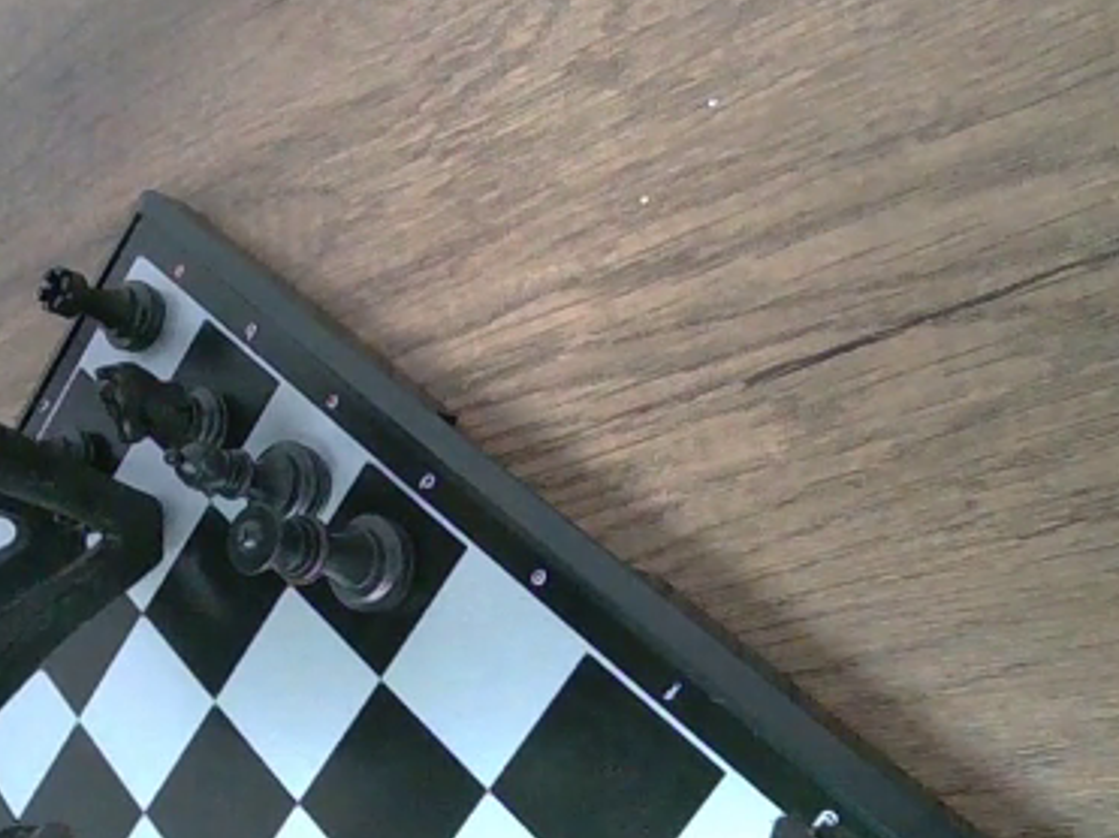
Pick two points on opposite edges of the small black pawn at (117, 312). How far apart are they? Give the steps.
Actual size ≈ 3.0 cm
Endpoints: (41, 299), (165, 321)
Size in pixels = √((165 − 41)² + (321 − 299)²) = 126 px
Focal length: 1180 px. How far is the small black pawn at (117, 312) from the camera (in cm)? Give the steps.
Depth = focal length × actual size ÷ size in pixels = 1180 × 3.0 ÷ 126 = 28.1 cm
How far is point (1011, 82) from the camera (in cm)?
19.7
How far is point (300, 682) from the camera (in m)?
0.242
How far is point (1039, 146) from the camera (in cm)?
19.3
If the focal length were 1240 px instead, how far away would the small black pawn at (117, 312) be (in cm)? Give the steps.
Depth = focal length × actual size ÷ size in pixels = 1240 × 3.0 ÷ 126 = 29.5 cm
